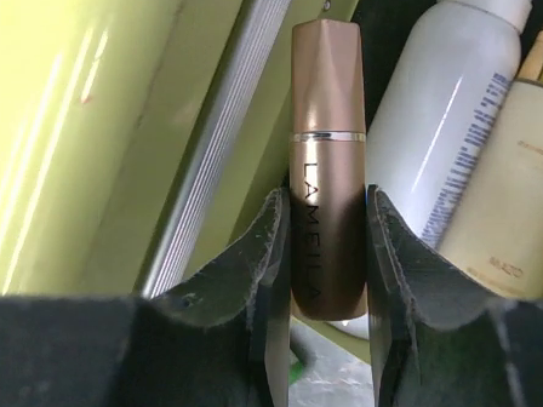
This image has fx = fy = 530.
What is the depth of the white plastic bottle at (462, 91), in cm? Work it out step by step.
Real size ≈ 4.1 cm
Edge pixels: (398, 64), (499, 107)
Apparent size = √((499 - 398)² + (107 - 64)²) = 110 px
Depth = focal length × real size / apparent size = 530 × 4.1 / 110 = 19.8 cm
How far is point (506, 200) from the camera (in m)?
0.181
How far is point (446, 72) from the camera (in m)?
0.191
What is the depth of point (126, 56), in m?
0.099
